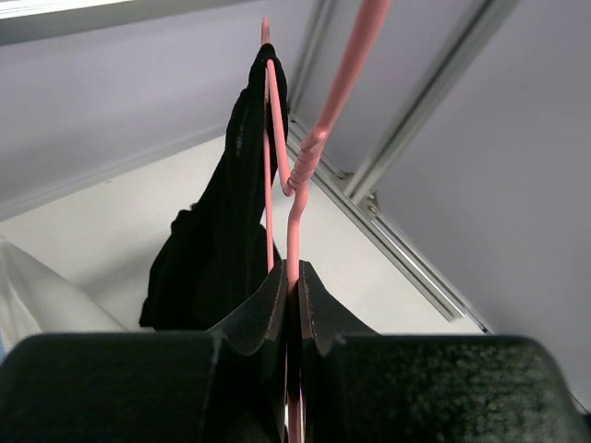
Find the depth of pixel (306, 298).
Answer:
101mm
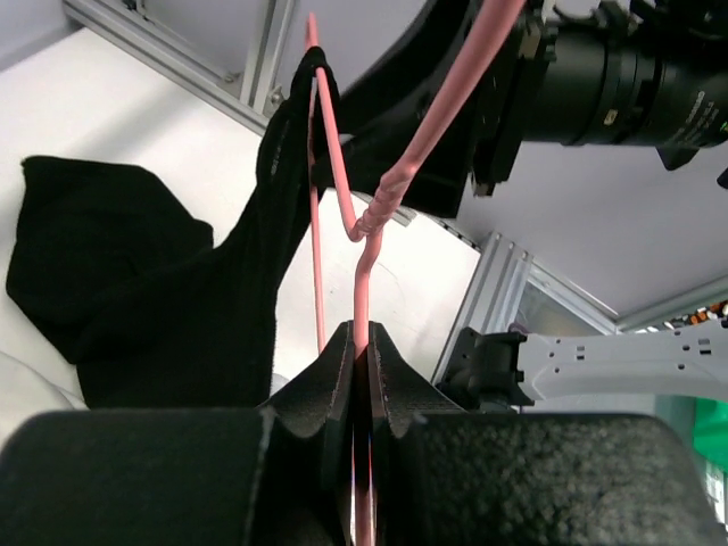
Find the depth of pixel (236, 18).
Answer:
684mm
